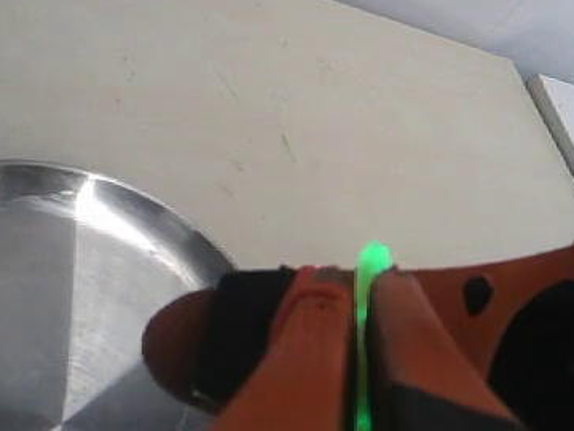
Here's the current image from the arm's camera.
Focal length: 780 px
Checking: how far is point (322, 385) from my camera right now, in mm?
87 mm.

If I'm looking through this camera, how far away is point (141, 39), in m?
Its depth is about 0.499 m.

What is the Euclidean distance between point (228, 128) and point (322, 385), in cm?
I'd say 42.8 cm.

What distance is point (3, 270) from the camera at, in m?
I'd estimate 0.372 m.

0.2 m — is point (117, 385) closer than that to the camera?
No.

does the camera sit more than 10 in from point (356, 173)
Yes.

